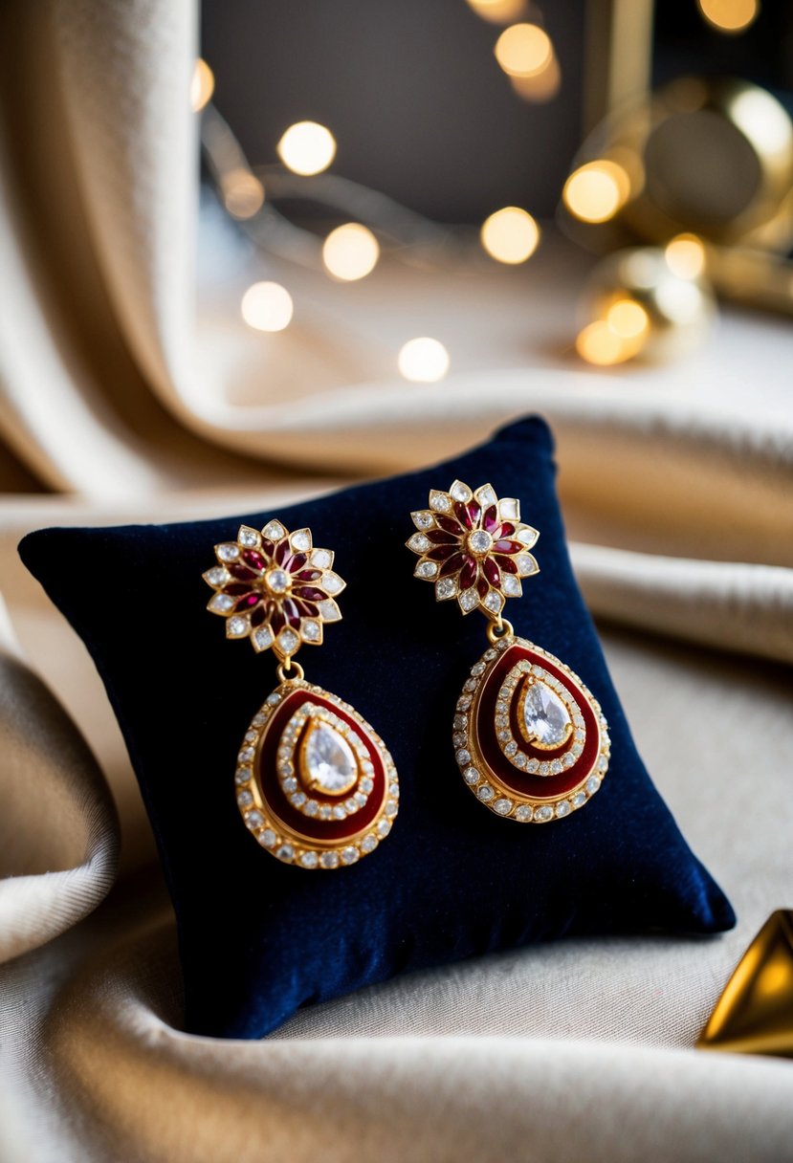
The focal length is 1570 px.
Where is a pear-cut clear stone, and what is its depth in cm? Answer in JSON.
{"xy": [329, 759], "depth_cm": 22.5}
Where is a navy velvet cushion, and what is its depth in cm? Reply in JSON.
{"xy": [410, 704], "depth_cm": 23.8}
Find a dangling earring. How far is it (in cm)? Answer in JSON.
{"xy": [299, 723], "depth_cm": 22.7}
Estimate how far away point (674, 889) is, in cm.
23.6
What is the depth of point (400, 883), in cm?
22.7
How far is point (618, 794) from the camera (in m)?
0.24
